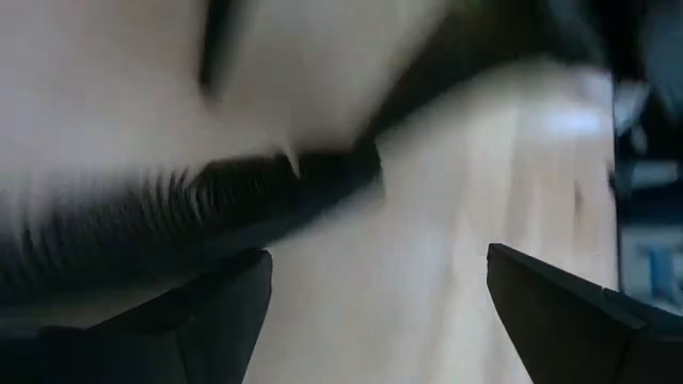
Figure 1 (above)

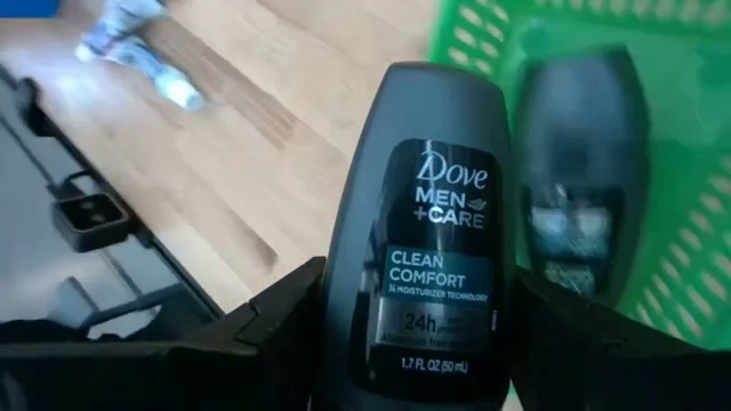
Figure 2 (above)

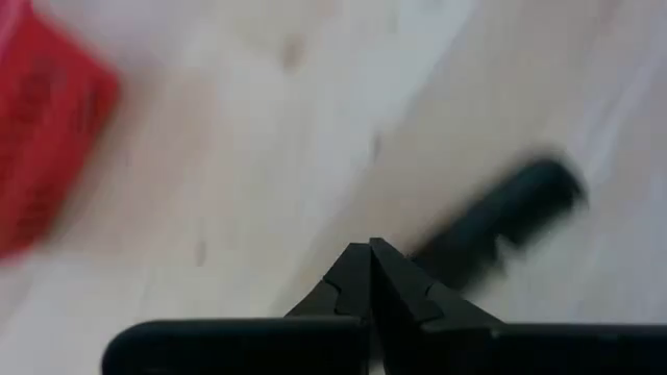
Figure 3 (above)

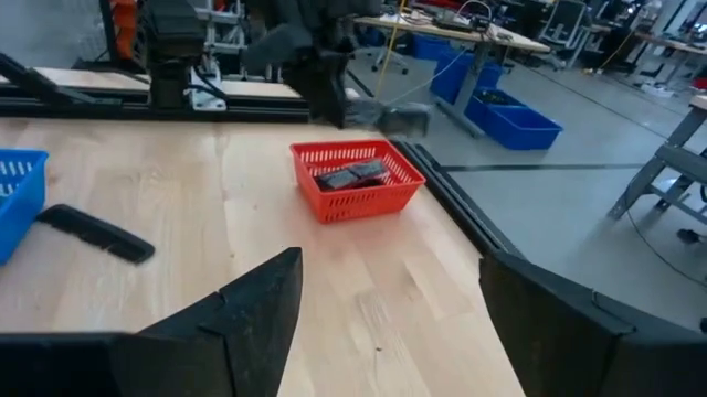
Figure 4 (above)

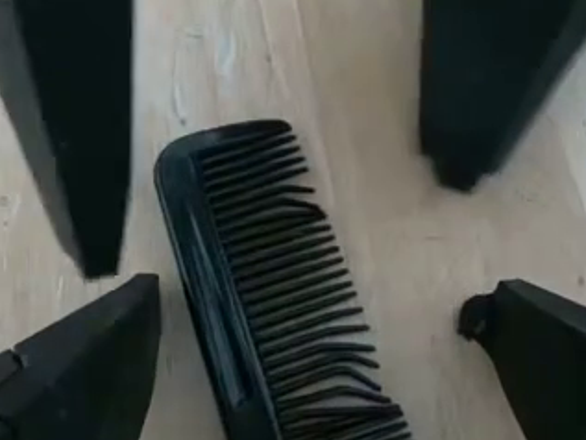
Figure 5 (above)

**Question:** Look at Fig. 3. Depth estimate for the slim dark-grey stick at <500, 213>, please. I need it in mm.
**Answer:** 131 millimetres

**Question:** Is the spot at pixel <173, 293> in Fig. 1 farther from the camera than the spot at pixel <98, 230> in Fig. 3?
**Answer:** No

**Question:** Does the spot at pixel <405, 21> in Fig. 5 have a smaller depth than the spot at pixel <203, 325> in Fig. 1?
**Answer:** No

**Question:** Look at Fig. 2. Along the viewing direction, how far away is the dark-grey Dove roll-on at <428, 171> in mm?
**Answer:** 74 millimetres

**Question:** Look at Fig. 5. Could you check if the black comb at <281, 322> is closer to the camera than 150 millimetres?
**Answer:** Yes

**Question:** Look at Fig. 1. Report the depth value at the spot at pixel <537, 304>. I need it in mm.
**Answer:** 82 millimetres

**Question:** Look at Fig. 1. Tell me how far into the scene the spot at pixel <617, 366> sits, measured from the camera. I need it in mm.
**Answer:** 61 millimetres

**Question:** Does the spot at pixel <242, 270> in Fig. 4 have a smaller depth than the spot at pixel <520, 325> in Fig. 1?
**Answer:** No

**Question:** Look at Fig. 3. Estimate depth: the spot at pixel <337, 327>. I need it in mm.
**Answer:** 35 millimetres

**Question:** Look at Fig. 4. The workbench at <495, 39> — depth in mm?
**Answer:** 2459 millimetres

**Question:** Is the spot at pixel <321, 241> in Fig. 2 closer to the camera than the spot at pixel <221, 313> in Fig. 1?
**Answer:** No

